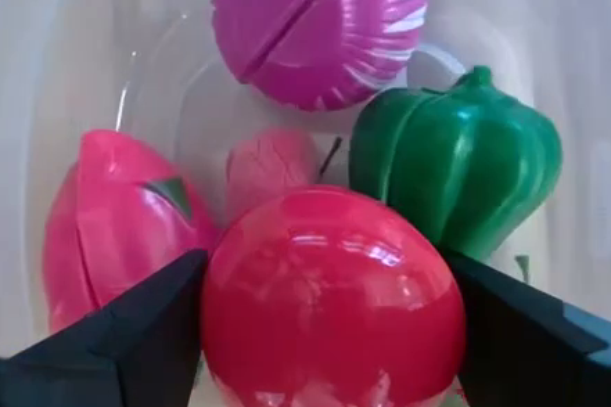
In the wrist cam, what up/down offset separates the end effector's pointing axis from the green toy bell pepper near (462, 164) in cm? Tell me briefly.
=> That's 2.8 cm up, gripper frame.
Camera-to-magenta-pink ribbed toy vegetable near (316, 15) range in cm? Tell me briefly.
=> The depth is 9.5 cm.
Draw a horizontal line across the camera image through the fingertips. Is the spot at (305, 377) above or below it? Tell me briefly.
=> The spot at (305, 377) appears below the fingertips in the camera image.
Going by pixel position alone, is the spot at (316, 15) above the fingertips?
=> Yes.
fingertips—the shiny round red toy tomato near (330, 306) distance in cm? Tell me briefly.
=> Approximately 3.3 cm.
